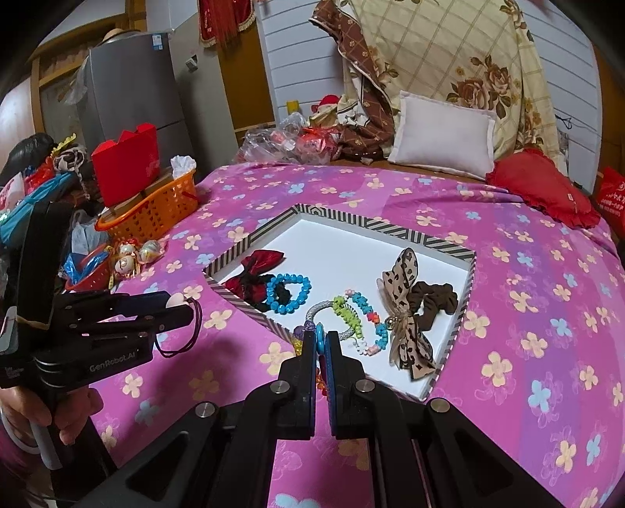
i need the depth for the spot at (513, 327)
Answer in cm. 22.0 centimeters
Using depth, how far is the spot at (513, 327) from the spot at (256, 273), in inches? 14.3 inches
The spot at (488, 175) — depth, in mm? 605 millimeters
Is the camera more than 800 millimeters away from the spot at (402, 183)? No
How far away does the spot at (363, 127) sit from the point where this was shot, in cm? 78.6 centimeters
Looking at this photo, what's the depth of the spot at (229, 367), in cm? 24.8 centimeters
